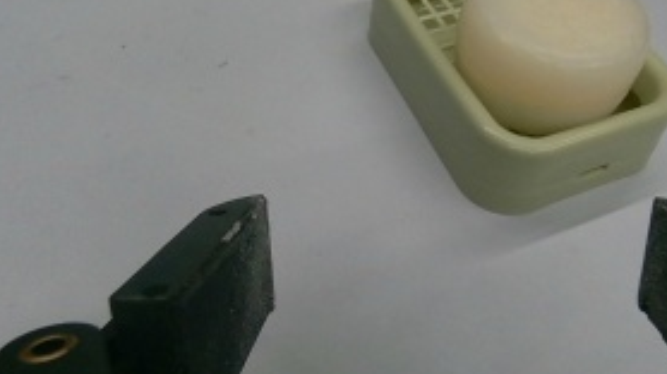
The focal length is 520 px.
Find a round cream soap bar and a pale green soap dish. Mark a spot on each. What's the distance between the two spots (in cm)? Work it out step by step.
Round cream soap bar: pixel (553, 39), depth: about 16.9 cm
Pale green soap dish: pixel (517, 171), depth: about 17.1 cm
Difference across the image: about 4.4 cm
Depth difference = 17.1 - 16.9 = 0.2 cm
Straight-line distance = sqrt(difference across the image^2 + depth difference^2) = sqrt(4.4^2 + 0.2^2) = 4.4 cm
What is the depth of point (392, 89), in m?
0.219
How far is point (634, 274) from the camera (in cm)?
18.0
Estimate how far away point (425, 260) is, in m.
0.176
